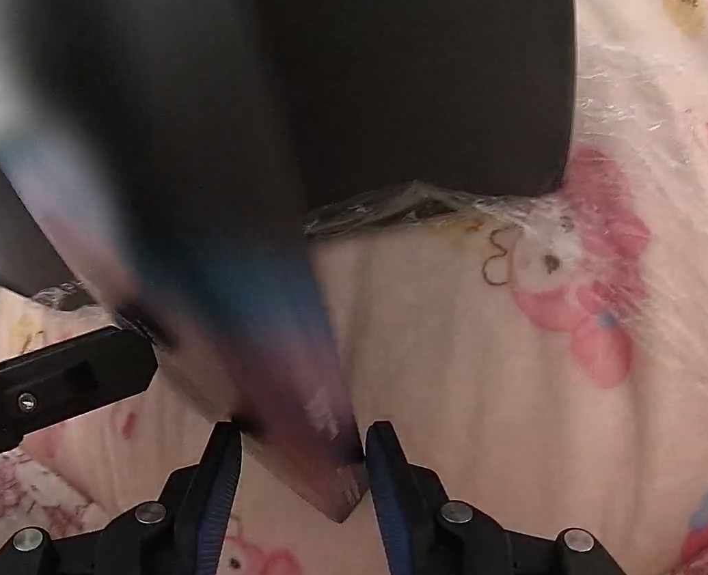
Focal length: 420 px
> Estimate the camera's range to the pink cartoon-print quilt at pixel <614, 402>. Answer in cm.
12.0 cm
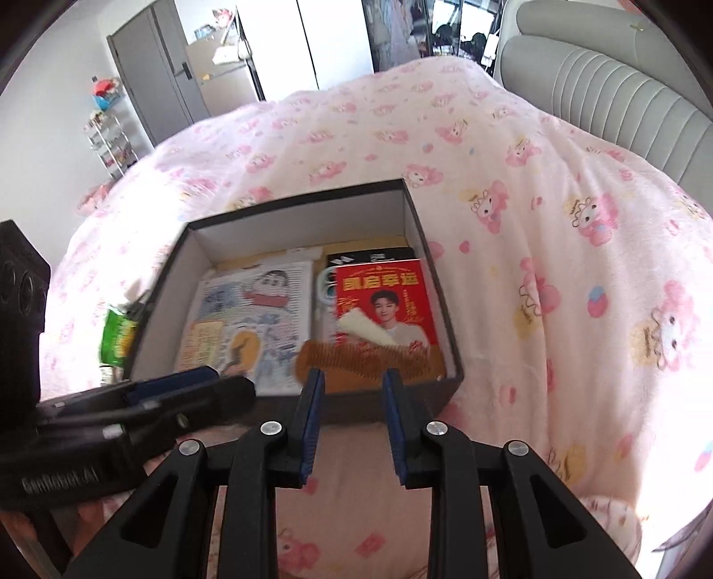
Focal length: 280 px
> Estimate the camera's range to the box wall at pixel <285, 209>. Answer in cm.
31.1 cm
